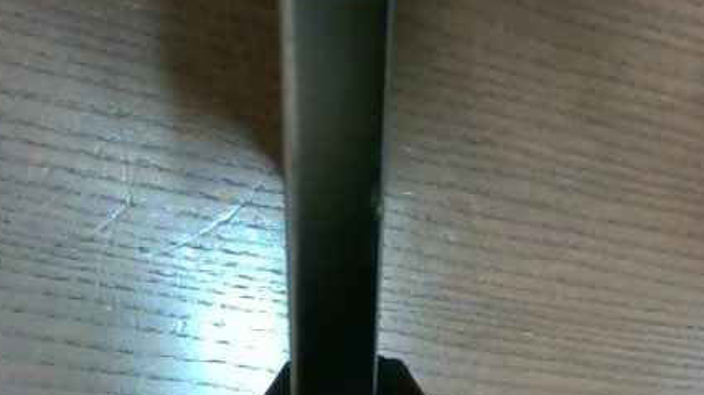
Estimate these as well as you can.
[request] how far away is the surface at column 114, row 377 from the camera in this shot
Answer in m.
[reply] That's 0.136 m.
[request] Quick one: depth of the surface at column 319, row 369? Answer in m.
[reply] Depth: 0.064 m.
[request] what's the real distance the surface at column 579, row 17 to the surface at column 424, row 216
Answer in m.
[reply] I get 0.057 m.
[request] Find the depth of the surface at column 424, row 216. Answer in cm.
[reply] Approximately 13.2 cm.
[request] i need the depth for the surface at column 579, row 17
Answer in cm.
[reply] I'd say 11.9 cm.
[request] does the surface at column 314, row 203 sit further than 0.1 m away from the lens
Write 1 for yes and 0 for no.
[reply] 0
